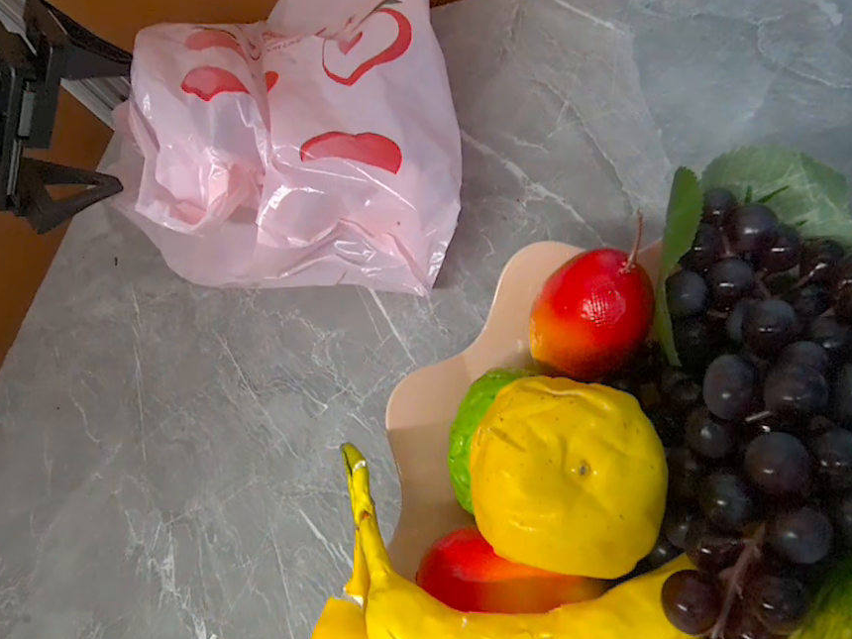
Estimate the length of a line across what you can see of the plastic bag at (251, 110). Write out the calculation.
True size ≈ 21.5 cm
Edge pixels: (119, 110), (453, 110)
Size in pixels = 453 − 119 = 334 px
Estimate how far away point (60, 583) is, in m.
0.507
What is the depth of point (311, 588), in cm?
40.0
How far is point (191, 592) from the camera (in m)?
0.442
